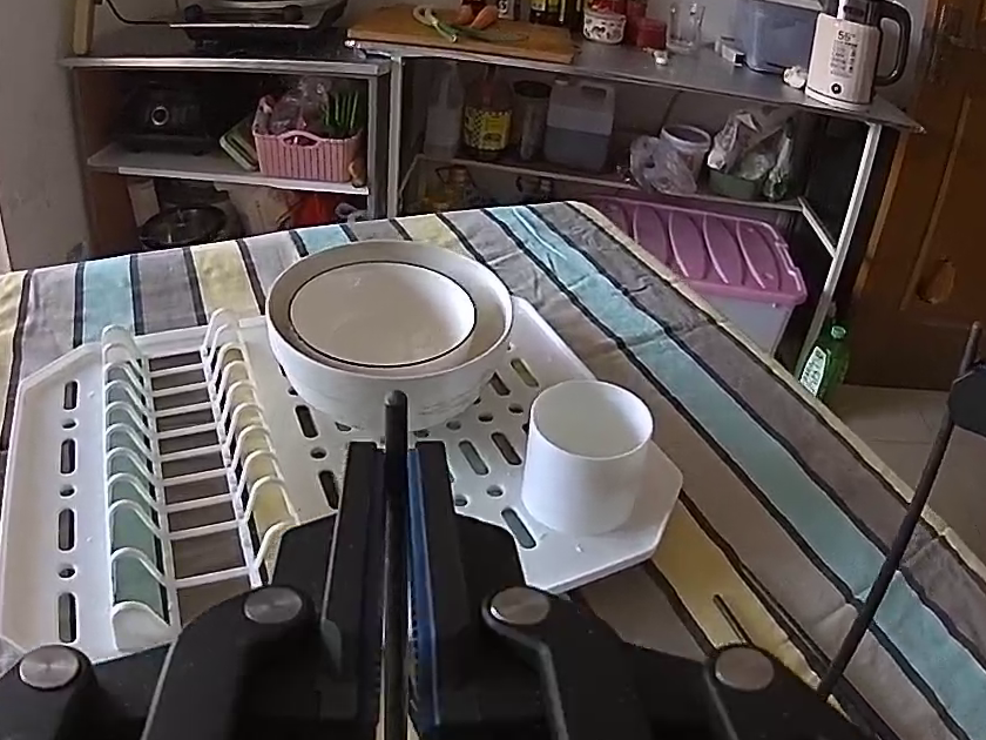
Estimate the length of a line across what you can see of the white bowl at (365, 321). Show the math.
Physical size: about 14.4 cm
Opposite edges: (269, 337), (508, 337)
Size in the image = 508 - 269 = 239 px
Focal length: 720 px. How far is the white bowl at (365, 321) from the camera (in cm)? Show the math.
Distance from the camera = focal length * physical size / size in the image = 720 * 14.4 / 239 = 43.4 cm
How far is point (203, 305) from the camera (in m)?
0.58
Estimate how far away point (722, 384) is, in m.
0.52
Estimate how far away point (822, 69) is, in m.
1.23
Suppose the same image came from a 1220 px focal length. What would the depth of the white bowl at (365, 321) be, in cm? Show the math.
Distance from the camera = focal length * physical size / size in the image = 1220 * 14.4 / 239 = 73.5 cm
